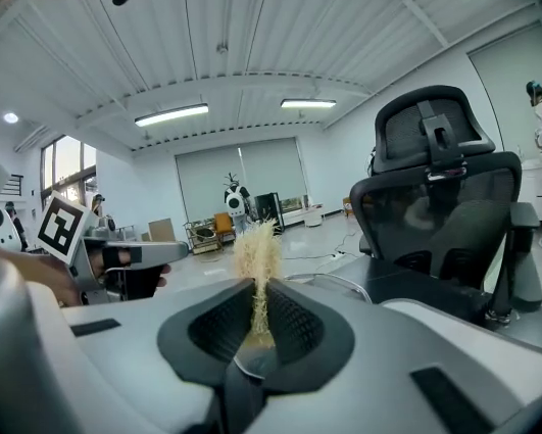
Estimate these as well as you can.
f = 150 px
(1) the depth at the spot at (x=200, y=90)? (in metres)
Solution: 1.670
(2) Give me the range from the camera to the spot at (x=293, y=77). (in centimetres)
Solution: 198.3
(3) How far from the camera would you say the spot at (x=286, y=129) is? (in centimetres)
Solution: 404.7
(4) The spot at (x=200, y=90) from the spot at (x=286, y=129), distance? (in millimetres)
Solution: 2888
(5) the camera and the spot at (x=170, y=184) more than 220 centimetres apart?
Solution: yep
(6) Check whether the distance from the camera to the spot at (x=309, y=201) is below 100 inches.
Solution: nope
